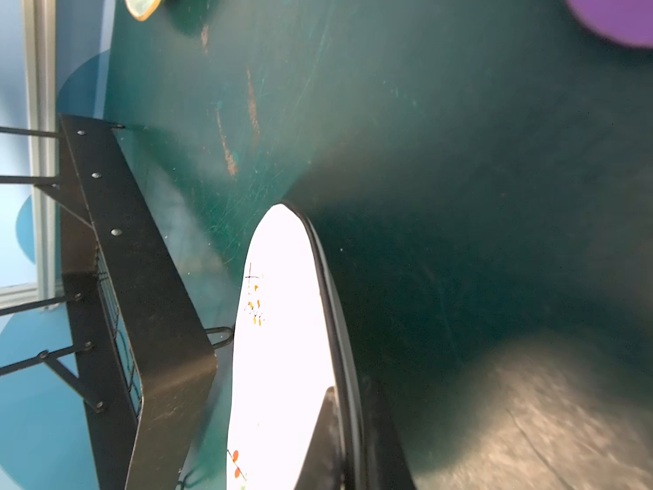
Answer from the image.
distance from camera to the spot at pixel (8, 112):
19 inches.
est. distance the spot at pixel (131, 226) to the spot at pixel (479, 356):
12 inches.
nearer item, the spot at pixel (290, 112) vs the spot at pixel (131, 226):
The spot at pixel (290, 112).
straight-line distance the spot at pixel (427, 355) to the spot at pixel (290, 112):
6 inches.
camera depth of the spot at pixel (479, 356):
5 inches.
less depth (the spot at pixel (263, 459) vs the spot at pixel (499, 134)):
The spot at pixel (499, 134).
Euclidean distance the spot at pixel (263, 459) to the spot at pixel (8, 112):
25 inches.
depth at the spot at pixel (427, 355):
5 inches.
